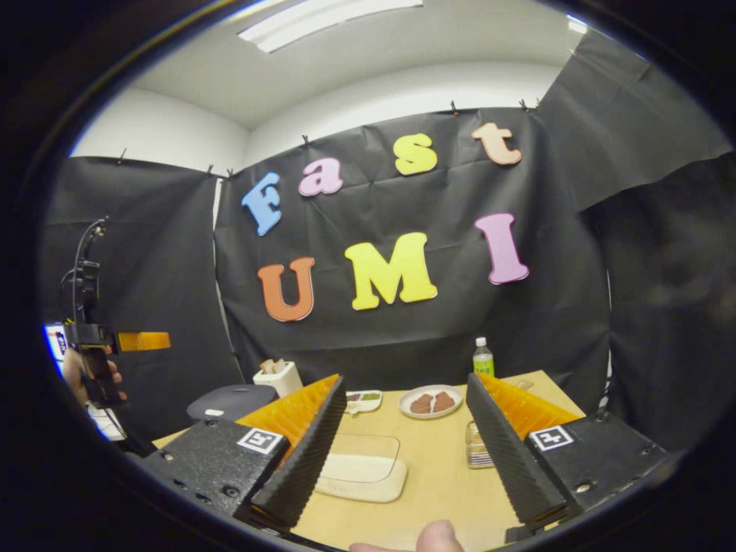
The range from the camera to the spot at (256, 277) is 112.7 cm.
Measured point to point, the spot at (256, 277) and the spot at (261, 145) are 142.4 cm apart.
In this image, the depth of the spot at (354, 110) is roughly 145.8 cm.
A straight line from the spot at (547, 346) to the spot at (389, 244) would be 82.9 cm long.
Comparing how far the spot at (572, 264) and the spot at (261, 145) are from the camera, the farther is the spot at (261, 145).
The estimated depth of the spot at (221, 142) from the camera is 141.8 cm.
